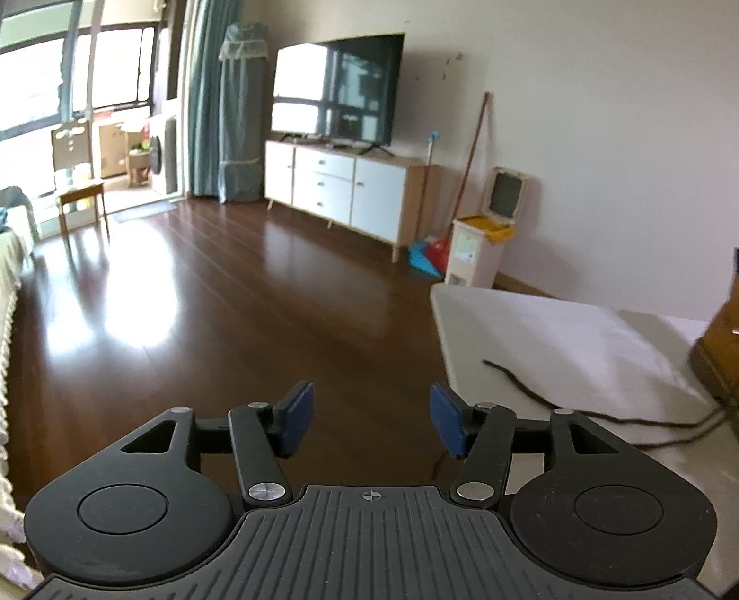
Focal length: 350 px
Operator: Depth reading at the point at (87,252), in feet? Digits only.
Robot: 6.8
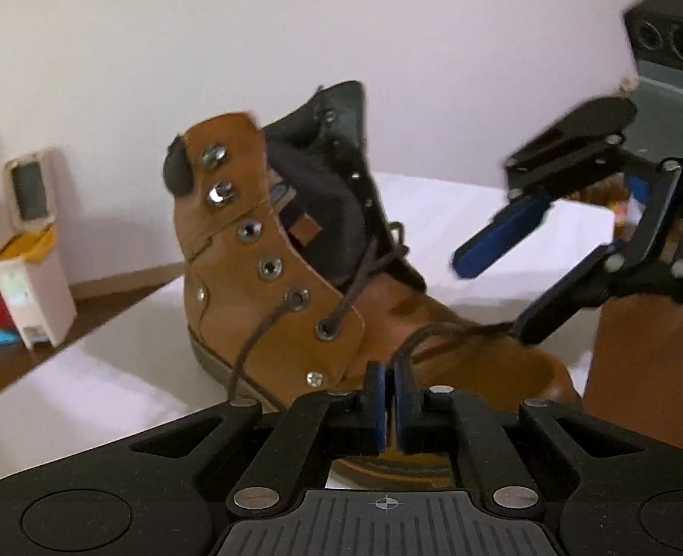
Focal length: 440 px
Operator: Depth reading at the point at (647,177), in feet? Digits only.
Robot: 0.6
